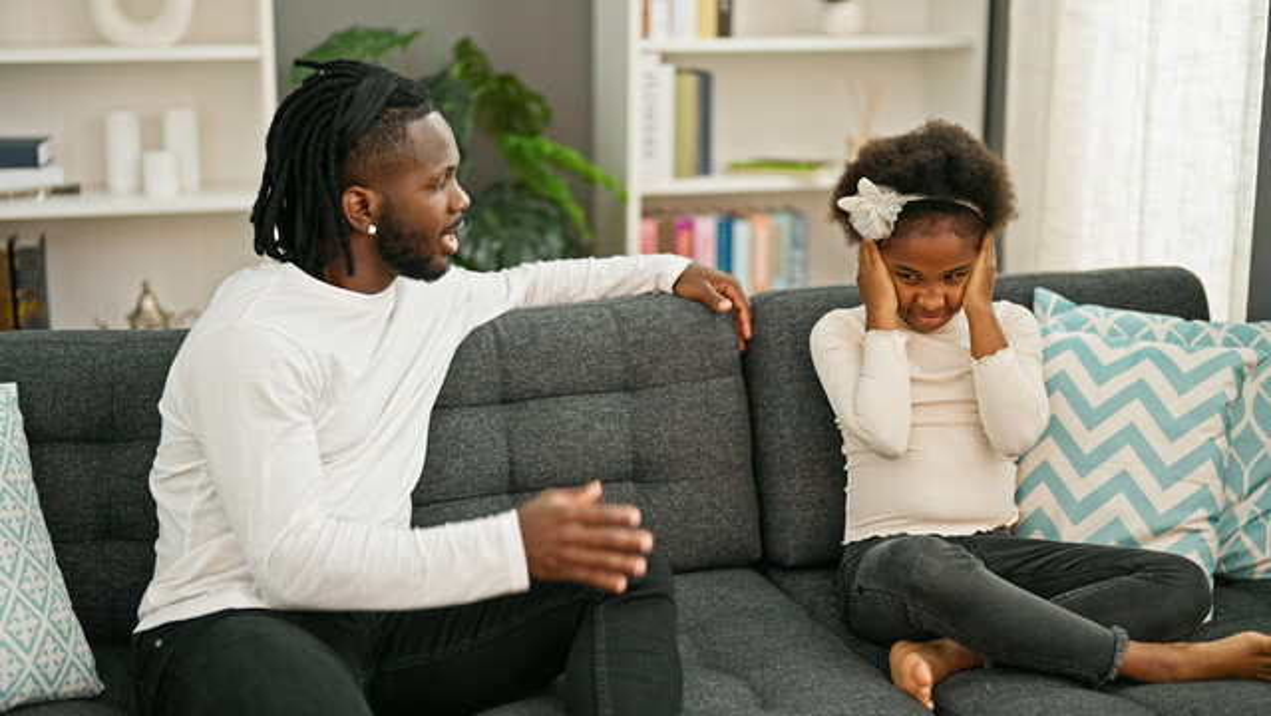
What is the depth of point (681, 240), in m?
3.764
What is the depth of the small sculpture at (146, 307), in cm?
340.4
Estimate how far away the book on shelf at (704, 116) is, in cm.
379.5
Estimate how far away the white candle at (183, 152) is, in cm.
346.5
